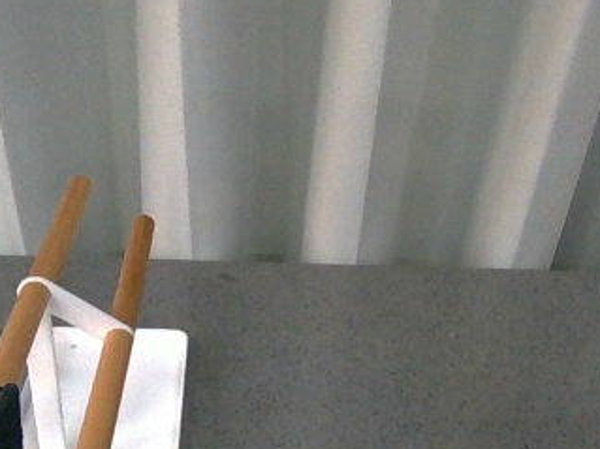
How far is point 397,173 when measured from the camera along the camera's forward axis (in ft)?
2.16

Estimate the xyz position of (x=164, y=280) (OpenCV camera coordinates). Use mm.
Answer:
(-119, 50, 651)

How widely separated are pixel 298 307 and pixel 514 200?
0.21 meters

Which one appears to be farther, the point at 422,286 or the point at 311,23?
the point at 422,286

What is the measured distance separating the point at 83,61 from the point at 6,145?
0.10 m

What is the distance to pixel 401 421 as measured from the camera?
1.675 feet

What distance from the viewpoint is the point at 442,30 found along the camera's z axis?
1.984 feet

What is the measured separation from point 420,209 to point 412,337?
0.476 feet

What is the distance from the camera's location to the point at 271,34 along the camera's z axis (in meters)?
0.61

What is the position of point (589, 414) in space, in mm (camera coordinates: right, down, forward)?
(202, 133, 531)

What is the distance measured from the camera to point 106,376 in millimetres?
355

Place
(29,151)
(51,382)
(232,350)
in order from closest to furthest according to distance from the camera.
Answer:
(51,382)
(232,350)
(29,151)

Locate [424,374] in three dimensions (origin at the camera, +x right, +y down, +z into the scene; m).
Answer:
(0.091, 0.112, 0.559)

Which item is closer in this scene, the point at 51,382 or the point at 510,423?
the point at 51,382

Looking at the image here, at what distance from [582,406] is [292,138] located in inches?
12.40

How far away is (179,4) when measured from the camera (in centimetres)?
54.9

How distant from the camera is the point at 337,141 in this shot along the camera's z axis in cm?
63.1

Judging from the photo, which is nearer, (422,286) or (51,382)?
(51,382)

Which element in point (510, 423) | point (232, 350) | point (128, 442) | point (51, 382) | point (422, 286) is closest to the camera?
point (51, 382)

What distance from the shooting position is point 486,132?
66.5 cm

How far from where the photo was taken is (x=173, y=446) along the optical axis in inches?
18.48

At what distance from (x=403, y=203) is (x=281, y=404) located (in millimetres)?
246

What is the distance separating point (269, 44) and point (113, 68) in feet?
0.43
